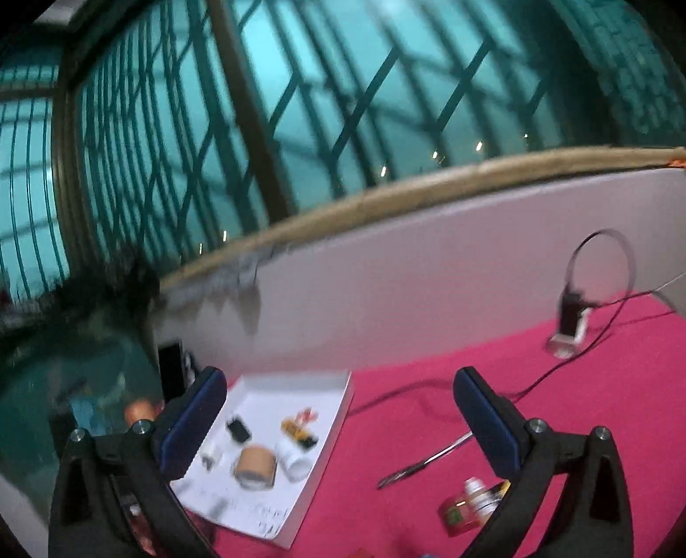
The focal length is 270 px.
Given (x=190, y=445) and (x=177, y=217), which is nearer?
(x=190, y=445)

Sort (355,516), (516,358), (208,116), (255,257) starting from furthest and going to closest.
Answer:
(208,116)
(255,257)
(516,358)
(355,516)

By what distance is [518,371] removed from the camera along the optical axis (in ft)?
1.11

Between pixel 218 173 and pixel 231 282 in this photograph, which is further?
pixel 218 173

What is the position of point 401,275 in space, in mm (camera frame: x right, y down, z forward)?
(98, -5, 446)

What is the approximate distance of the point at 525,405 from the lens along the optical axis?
0.28m

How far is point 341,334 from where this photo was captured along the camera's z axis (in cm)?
49.6

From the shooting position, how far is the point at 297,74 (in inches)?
22.31

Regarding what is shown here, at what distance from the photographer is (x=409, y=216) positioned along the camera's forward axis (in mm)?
447

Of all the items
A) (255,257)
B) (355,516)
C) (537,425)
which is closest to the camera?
(537,425)

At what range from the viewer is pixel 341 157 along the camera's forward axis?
2.062 feet

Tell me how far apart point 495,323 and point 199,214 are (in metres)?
0.82

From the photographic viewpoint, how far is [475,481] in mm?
197

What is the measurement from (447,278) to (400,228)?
4.48 inches

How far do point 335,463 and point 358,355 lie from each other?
22.5 cm

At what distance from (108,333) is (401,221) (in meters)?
0.70

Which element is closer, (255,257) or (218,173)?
(255,257)

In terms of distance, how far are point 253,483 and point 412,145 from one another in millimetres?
737

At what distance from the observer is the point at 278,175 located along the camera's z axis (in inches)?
21.46

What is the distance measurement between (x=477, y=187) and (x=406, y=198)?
0.439ft

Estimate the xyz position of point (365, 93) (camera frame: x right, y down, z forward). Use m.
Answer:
(0.056, -0.464, 0.563)

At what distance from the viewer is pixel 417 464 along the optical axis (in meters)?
0.26

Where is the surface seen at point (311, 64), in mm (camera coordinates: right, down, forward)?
(-80, -572, 551)
